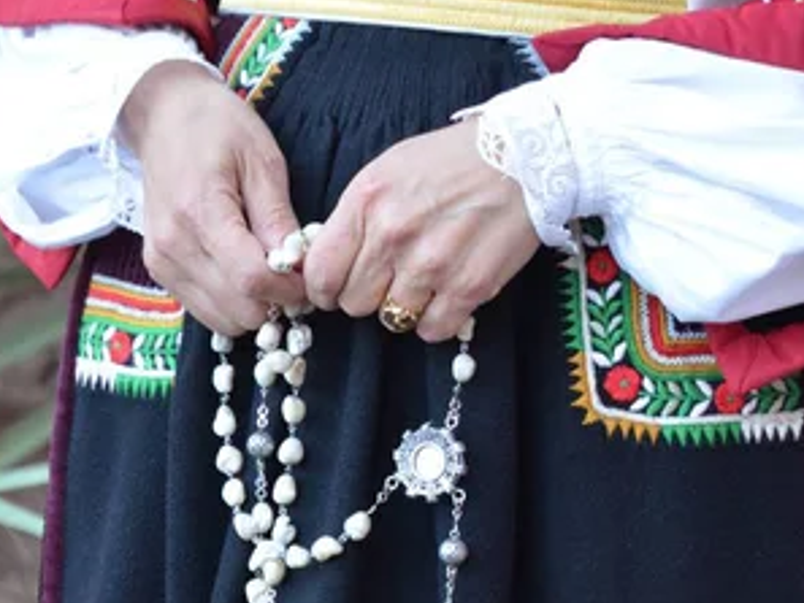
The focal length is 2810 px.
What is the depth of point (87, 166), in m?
1.622
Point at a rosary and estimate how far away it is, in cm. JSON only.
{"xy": [288, 555], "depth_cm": 150.9}
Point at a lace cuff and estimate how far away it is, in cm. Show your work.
Location: (531, 155)
Edges: (504, 93), (575, 250)
Size in pixels = sqrt((575 - 504)**2 + (250 - 93)**2) = 172 px
Physical size ~ 8.9 cm
Distance from the camera = focal length * physical size / size in pixels = 2810 * 8.9 / 172 = 145.4 cm
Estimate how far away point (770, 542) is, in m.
1.519
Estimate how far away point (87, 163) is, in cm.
162.1
